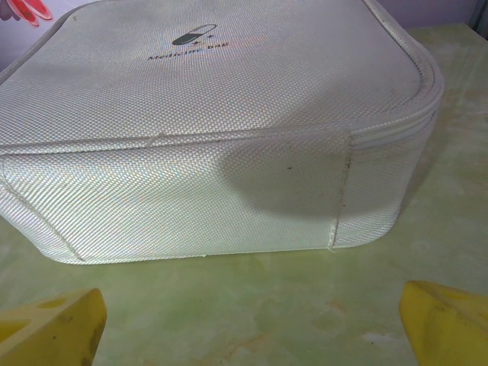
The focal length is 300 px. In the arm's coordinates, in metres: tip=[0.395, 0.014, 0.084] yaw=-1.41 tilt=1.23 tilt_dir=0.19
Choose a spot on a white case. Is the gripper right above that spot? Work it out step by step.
White case: at (173, 129)
Going straight down, the gripper lands at: (267, 363)
Error right in the picture ≈ -0.030 m
Error up in the picture ≈ 0.069 m
Picture right, in the arm's axes = (cos(yaw), sin(yaw)) = (cos(-1.41), sin(-1.41)) = (0.160, -0.987)
Picture up, in the arm's axes = (-sin(yaw), cos(yaw)) = (0.987, 0.160)
Move = error right * picture right + error up * picture up = -0.030 * (0.160, -0.987) + 0.069 * (0.987, 0.160) = (0.063, 0.041) m
New position = tip + move = (0.395, 0.014) + (0.063, 0.041) = (0.458, 0.055) m
Length of the move = sqrt(0.063^2 + 0.041^2) = 0.075 m
Lined up (within 0.02 m)? 0.075 >= 0.02, so no
